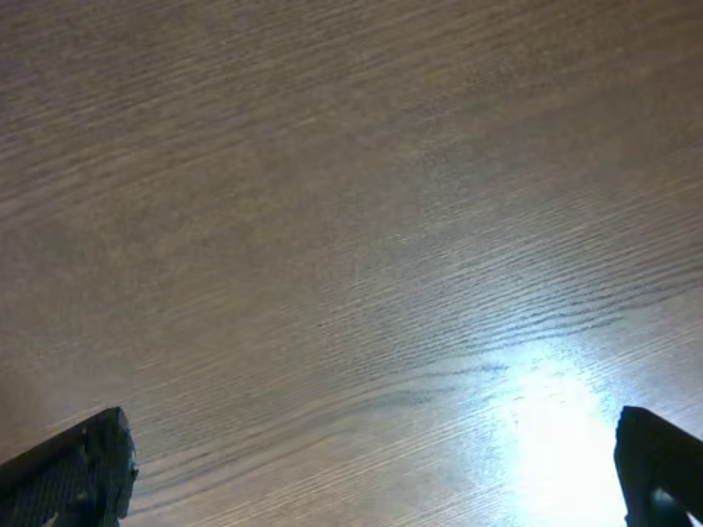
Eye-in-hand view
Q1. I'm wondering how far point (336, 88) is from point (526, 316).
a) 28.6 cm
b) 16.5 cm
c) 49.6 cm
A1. b) 16.5 cm

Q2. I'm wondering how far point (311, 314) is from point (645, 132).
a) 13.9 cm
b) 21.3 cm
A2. b) 21.3 cm

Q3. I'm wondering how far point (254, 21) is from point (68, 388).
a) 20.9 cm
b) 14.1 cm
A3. a) 20.9 cm

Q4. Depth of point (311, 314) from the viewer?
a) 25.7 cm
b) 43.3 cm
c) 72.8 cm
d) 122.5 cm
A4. a) 25.7 cm

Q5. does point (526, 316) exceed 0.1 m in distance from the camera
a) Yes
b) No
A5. a) Yes

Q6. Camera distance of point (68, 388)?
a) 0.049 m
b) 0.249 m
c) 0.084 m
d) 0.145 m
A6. b) 0.249 m

